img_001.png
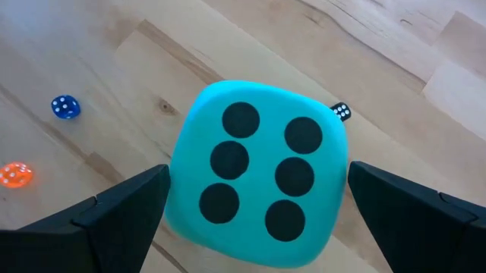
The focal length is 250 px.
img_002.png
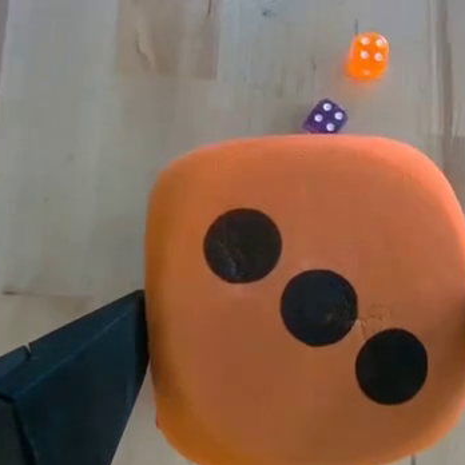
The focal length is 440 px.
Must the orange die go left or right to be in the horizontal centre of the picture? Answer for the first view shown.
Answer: right
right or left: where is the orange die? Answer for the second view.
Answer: right
